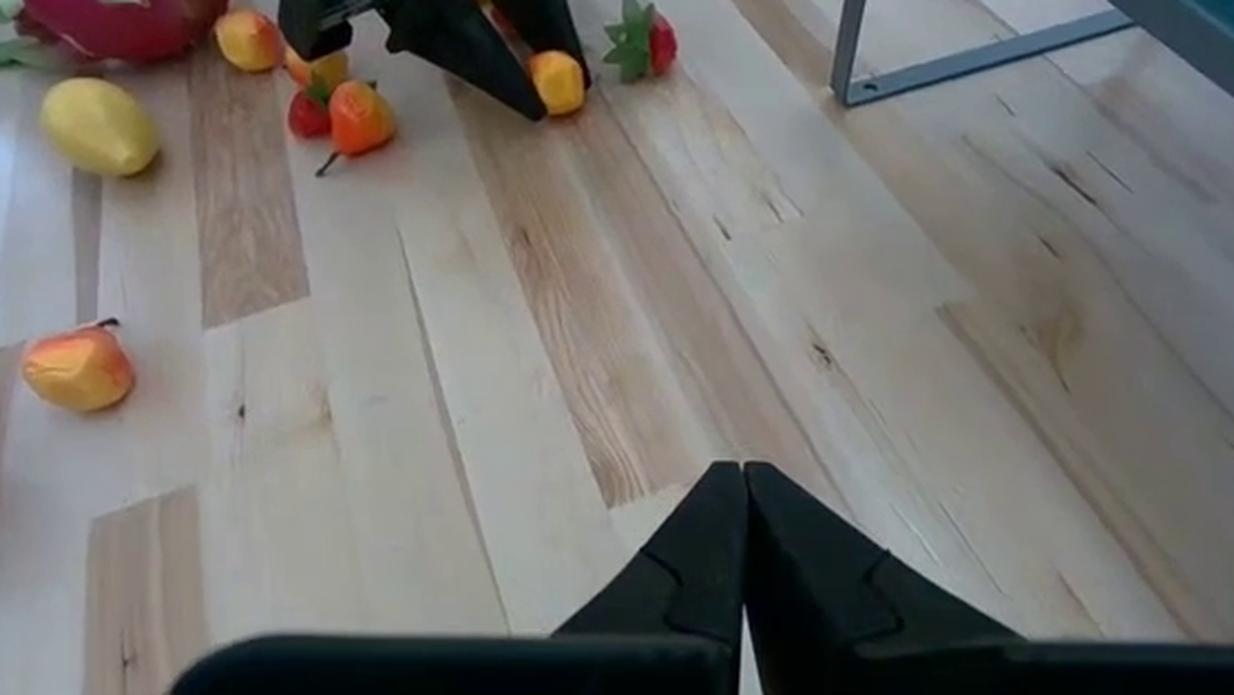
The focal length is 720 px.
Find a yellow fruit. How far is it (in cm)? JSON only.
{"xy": [96, 125], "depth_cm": 33.5}
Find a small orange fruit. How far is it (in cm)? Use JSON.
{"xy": [553, 69], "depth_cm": 35.9}
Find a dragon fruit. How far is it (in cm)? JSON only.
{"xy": [127, 14], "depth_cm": 36.8}
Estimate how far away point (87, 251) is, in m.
0.334
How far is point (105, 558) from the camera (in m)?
0.252
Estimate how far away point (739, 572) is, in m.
0.073
